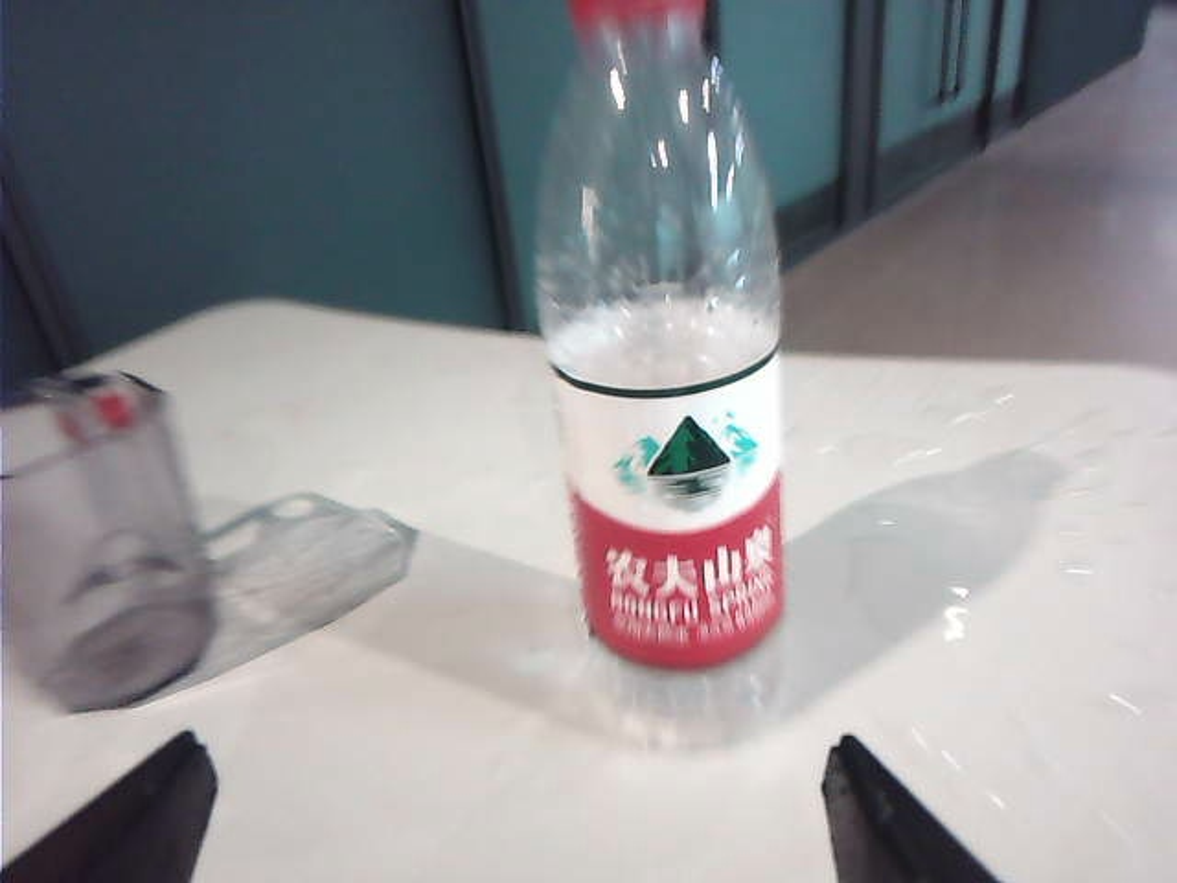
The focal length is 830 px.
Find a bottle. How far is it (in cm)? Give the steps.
Pixel: (655, 240)
Opposite edges: (544, 336), (778, 332)
Span in the image = √((778 − 544)² + (336 − 332)²) = 234 px
True span ≈ 6.1 cm
Distance from the camera = focal length × true span ÷ span in the image = 830 × 6.1 ÷ 234 = 21.6 cm
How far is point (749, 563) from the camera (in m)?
0.234
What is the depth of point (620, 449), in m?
0.216
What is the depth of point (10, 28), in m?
1.229
